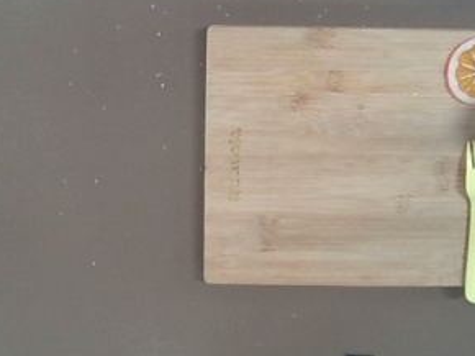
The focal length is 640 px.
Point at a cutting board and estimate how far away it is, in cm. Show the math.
Pixel: (336, 128)
Edge pixels: (395, 284), (399, 30)
Size in pixels = sqrt((399 - 395)^2 + (284 - 30)^2) = 254 px
True size: about 23.5 cm
Depth = focal length * true size / size in pixels = 640 * 23.5 / 254 = 59.2 cm
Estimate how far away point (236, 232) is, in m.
0.580
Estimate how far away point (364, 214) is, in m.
0.574
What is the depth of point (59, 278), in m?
0.609
